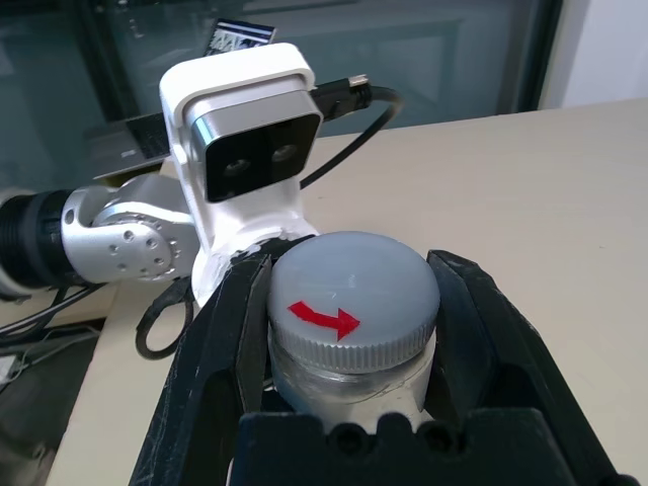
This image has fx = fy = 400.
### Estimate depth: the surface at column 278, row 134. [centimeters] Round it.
About 15 centimetres

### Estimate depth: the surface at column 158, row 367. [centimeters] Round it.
About 34 centimetres

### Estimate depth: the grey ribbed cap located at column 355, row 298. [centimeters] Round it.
About 11 centimetres

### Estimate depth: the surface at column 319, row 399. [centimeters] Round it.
About 11 centimetres

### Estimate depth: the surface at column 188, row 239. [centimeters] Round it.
About 24 centimetres

